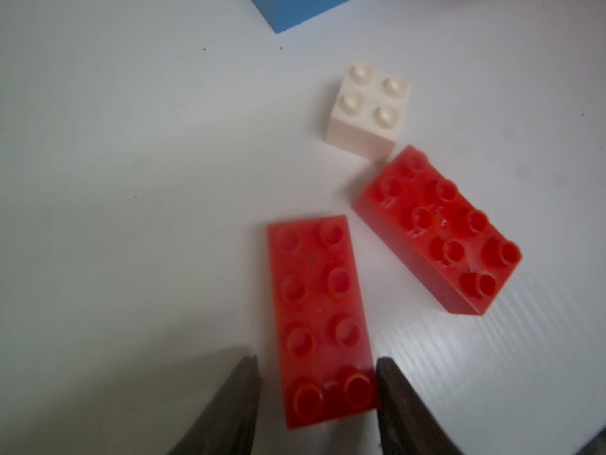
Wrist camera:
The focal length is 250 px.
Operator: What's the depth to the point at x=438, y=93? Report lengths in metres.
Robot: 0.135 metres.
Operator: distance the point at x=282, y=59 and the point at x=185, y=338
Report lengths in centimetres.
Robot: 13.3 centimetres.
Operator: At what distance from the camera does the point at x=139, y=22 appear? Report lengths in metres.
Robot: 0.135 metres.
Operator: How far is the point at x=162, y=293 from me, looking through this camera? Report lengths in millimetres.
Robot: 106 millimetres.
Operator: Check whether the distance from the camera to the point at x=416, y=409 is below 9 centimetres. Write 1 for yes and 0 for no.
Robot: 1
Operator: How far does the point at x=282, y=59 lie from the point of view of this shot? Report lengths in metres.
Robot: 0.135 metres.
